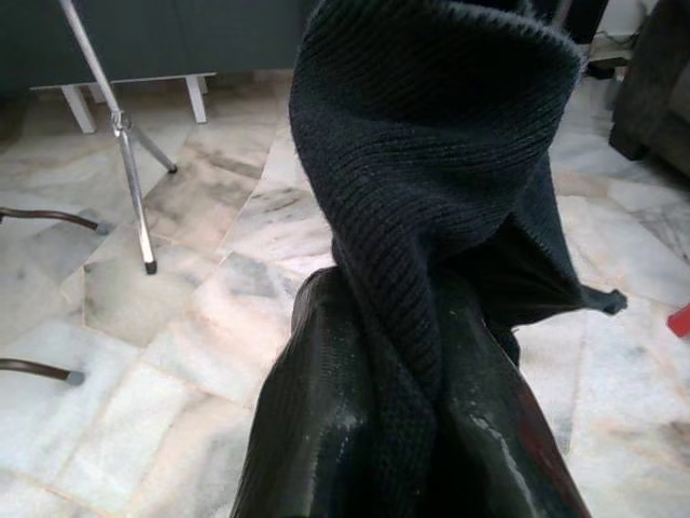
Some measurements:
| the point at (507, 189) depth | 0.070 metres. |
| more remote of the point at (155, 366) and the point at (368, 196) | The point at (155, 366). |
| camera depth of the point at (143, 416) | 0.823 metres. |
